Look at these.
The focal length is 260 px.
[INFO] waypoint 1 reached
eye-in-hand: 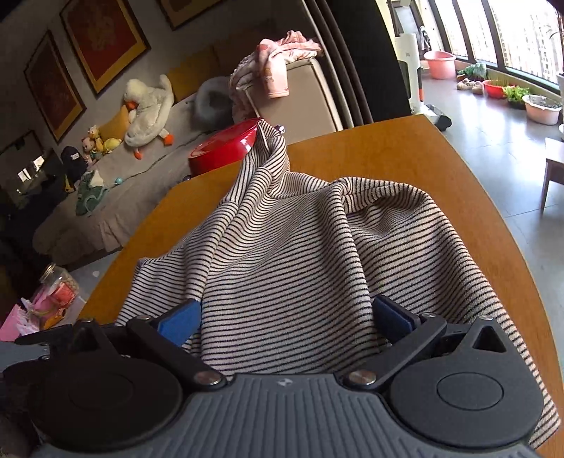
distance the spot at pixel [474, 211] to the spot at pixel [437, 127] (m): 1.549
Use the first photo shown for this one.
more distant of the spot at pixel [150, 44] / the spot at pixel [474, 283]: spot at pixel [150, 44]
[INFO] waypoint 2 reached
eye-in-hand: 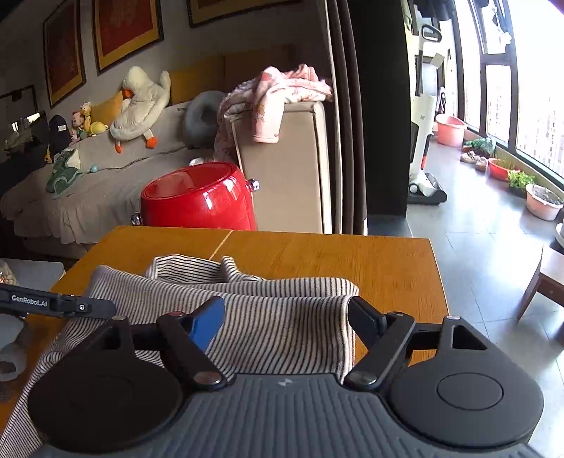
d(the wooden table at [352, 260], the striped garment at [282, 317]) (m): 0.123
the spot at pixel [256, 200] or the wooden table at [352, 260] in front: wooden table at [352, 260]
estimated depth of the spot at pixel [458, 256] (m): 1.006
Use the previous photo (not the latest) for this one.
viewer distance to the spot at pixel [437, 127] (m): 1.320
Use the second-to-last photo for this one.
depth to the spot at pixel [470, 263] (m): 0.117
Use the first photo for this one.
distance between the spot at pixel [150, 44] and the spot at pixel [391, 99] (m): 1.590
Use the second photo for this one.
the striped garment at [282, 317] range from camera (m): 0.189
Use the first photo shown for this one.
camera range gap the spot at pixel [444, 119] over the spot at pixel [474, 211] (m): 1.119
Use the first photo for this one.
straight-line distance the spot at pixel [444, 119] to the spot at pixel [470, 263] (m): 1.659
